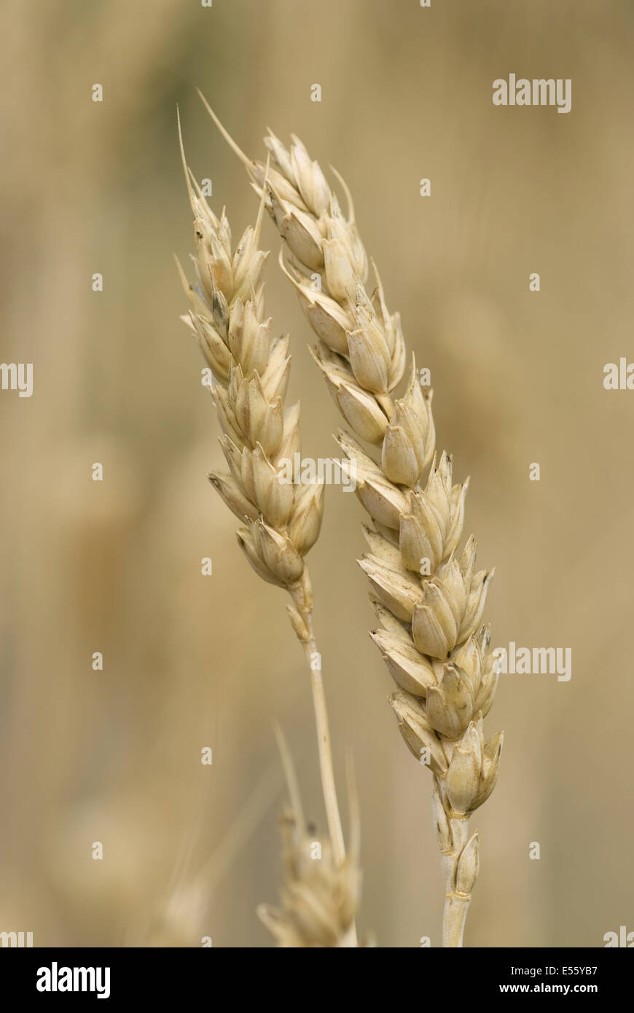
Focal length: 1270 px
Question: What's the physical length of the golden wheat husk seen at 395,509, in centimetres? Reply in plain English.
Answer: Taking its longest dimension, the golden wheat husk seen at 395,509 measures about 9.6 centimetres.

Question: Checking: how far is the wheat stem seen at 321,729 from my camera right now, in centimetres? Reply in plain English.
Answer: Relative to the camera, the wheat stem seen at 321,729 sits at a depth of 14.1 centimetres.

